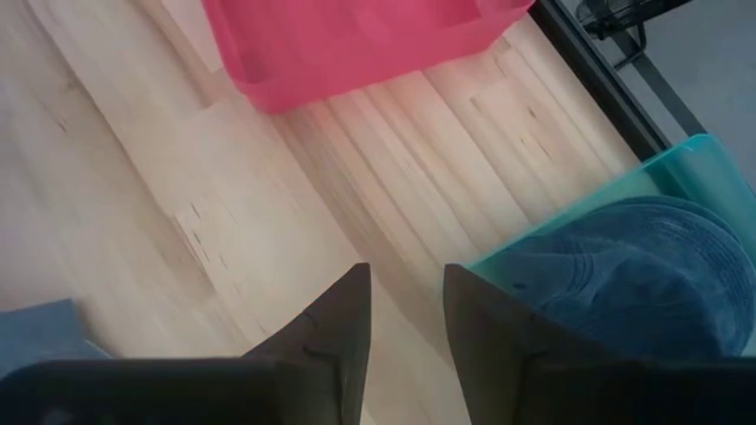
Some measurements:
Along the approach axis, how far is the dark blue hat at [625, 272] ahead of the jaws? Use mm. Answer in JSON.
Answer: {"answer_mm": 133}
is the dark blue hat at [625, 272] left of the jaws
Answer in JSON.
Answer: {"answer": false}
